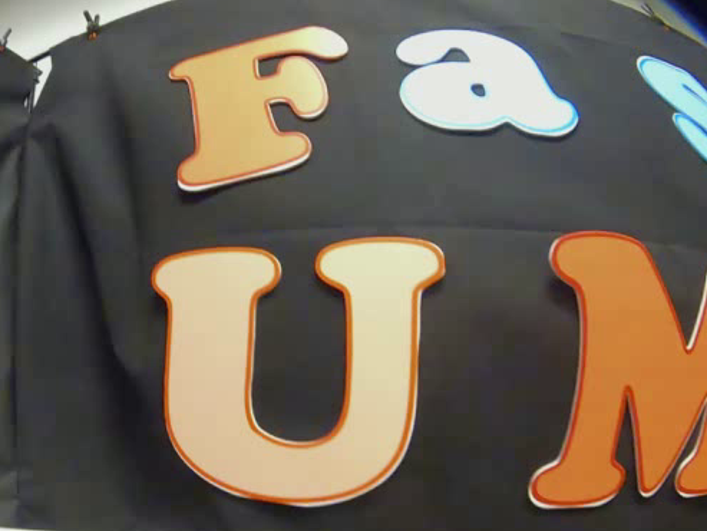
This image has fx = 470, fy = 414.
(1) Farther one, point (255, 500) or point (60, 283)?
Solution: Point (60, 283)
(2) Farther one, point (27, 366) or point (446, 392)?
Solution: Point (27, 366)
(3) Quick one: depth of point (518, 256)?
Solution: 49.4 cm
